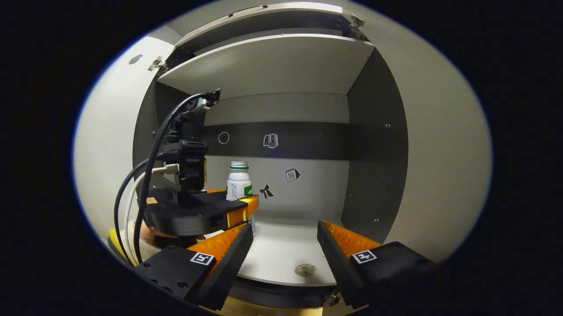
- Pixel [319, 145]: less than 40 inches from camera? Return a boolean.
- True
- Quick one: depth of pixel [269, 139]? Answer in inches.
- 15.5 inches from the camera.
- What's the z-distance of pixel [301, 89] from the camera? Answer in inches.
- Its depth is about 14.1 inches.
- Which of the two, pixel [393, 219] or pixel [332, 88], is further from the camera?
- pixel [332, 88]
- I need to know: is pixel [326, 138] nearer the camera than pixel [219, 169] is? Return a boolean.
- True
